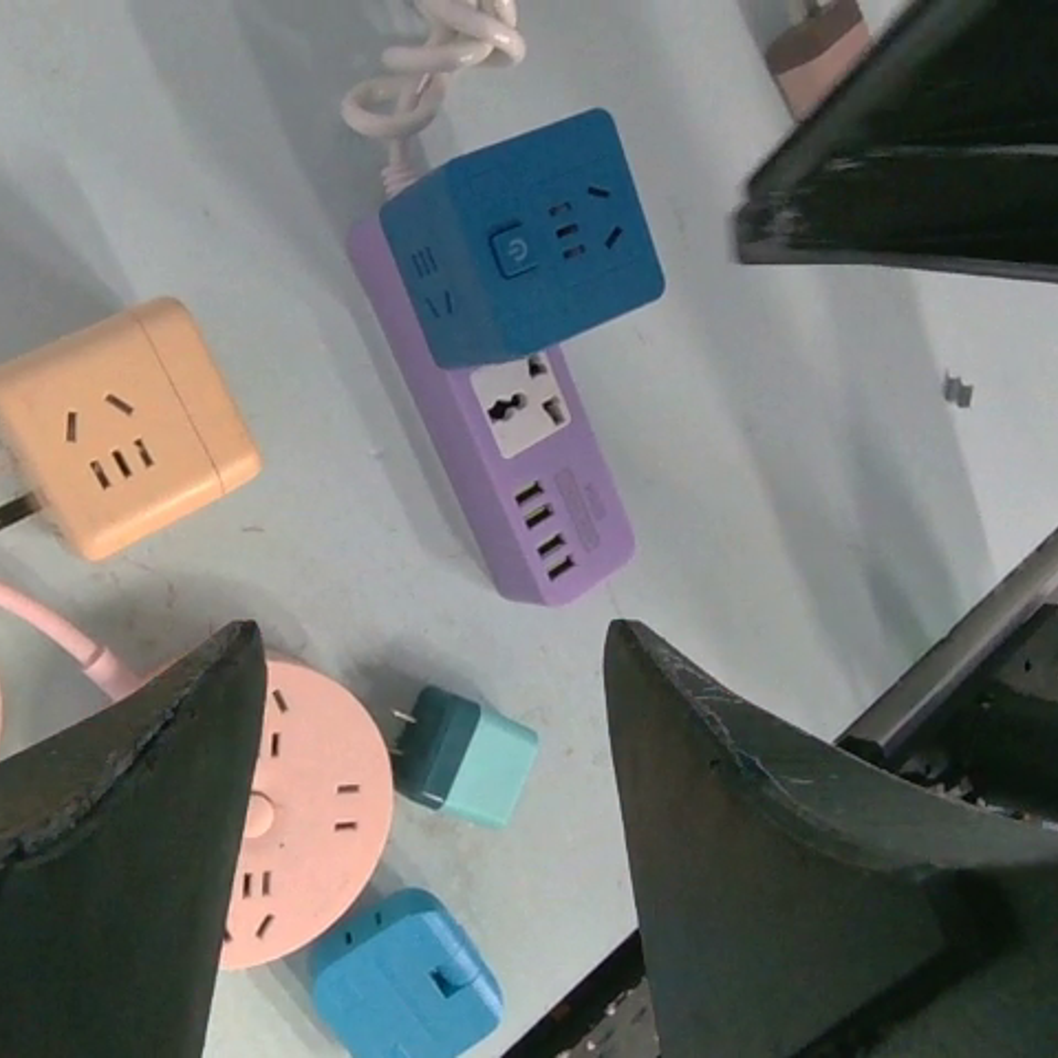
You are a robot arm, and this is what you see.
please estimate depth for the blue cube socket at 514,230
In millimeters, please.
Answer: Approximately 268 mm.
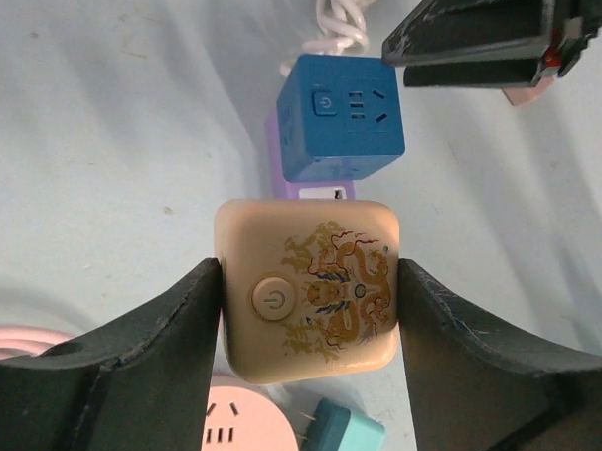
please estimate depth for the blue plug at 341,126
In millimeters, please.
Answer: Approximately 232 mm.
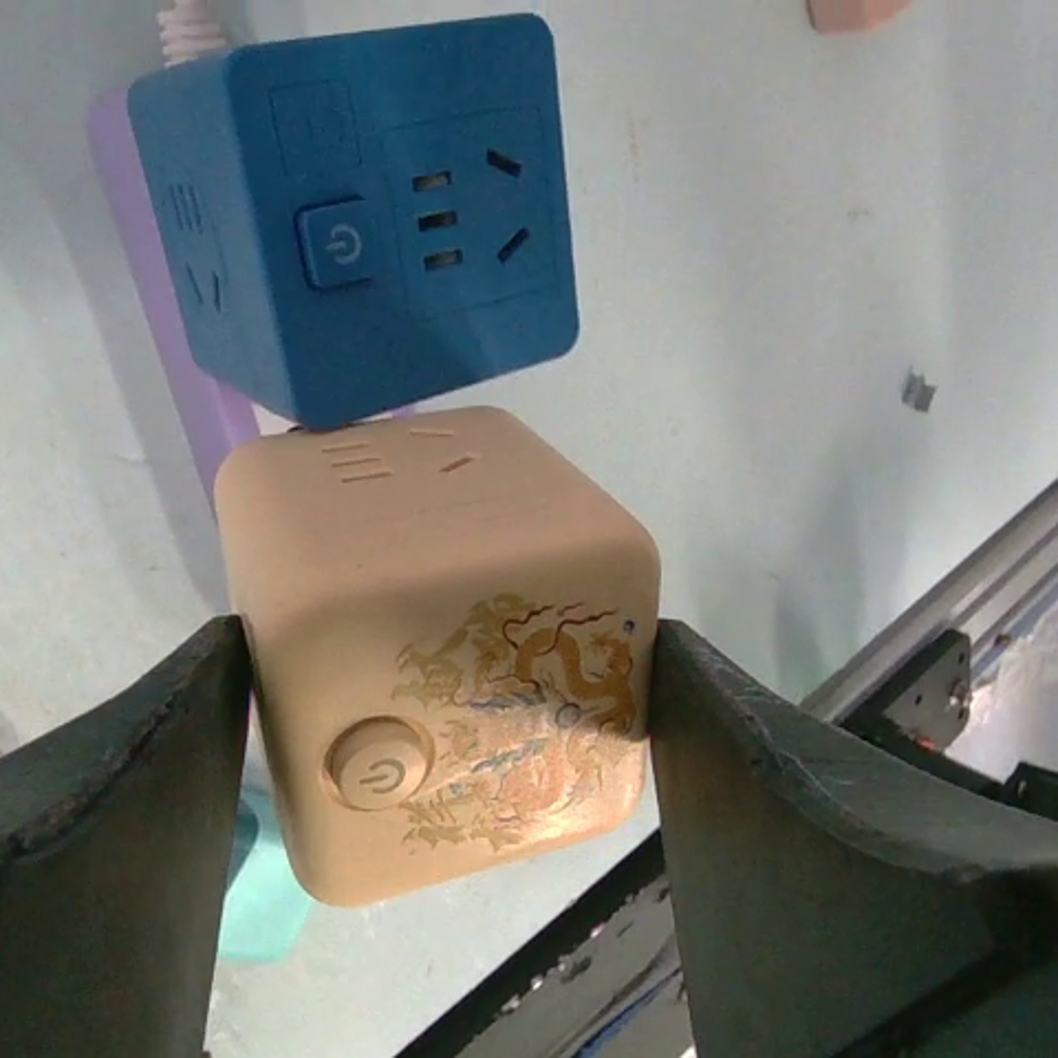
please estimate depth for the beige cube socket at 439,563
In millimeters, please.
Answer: Approximately 123 mm.
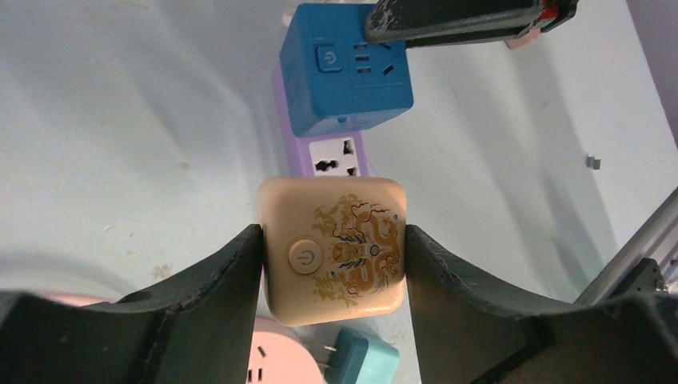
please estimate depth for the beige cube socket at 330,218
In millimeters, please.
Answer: Approximately 129 mm.
